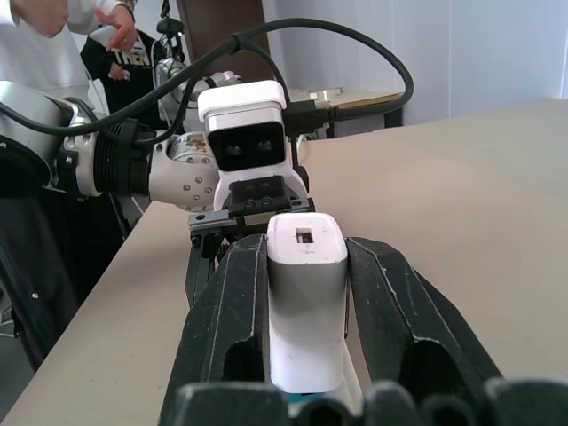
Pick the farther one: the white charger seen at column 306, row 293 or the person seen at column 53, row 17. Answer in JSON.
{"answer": "person"}
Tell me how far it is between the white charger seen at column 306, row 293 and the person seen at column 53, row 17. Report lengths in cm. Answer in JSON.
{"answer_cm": 89.8}
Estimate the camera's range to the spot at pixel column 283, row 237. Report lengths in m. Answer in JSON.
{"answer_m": 0.101}
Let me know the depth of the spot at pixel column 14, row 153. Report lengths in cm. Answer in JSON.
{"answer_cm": 23.8}
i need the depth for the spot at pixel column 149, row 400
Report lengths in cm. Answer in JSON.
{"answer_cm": 17.7}
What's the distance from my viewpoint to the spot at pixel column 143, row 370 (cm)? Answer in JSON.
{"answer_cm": 19.6}
